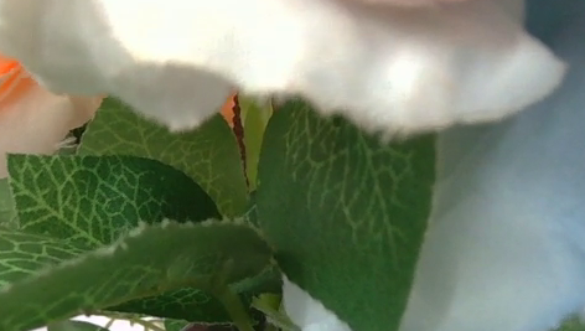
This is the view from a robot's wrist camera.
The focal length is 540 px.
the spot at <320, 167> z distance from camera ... 7.5 centimeters
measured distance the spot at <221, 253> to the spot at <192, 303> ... 1.4 centimeters
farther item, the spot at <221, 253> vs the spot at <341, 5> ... the spot at <221, 253>
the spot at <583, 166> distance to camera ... 5.3 centimeters
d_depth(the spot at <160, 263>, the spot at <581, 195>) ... 2.0 centimeters
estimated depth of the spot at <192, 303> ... 9.1 centimeters
